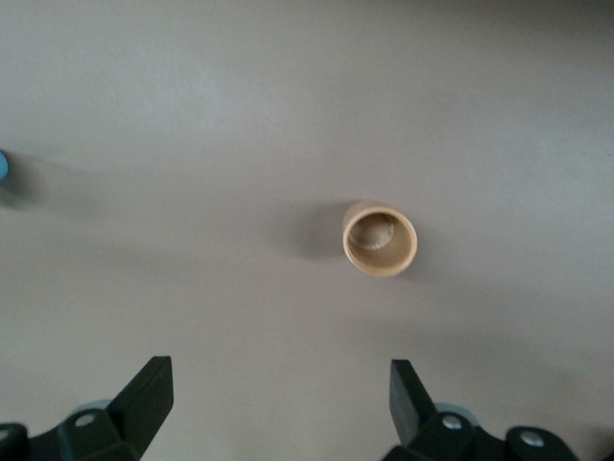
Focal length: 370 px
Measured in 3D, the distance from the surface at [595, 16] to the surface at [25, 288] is 92.1 cm.
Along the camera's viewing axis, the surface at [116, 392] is 62.3 cm out.
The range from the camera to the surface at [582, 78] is 49.0 cm.
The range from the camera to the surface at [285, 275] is 56.6 cm.
